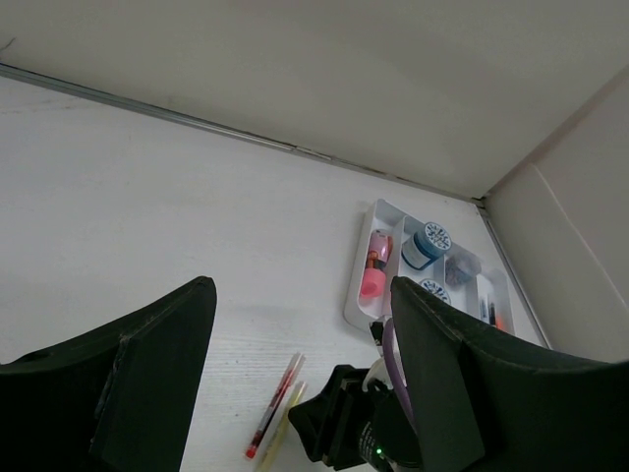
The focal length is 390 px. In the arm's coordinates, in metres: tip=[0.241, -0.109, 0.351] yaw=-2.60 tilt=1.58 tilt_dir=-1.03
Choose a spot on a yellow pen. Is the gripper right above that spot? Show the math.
Yellow pen: pixel (278, 438)
Spot straight below the gripper: (168, 450)
Gap right in the picture ≈ 0.119 m
Gap up in the picture ≈ 0.023 m
Picture right, in the arm's axes = (cos(yaw), sin(yaw)) = (cos(-2.60), sin(-2.60)) = (-0.857, -0.516)
Picture up, in the arm's axes = (-sin(yaw), cos(yaw)) = (0.516, -0.857)
Move = gap right * picture right + gap up * picture up = 0.119 * (-0.857, -0.516) + 0.023 * (0.516, -0.857) = (-0.090, -0.081) m
Target = tip + move = (0.241, -0.109) + (-0.090, -0.081) = (0.151, -0.190) m
Length of the move = sqrt((-0.090)^2 + (-0.081)^2) = 0.121 m
Lined up (within 0.02 m)? 0.121 >= 0.02, so no
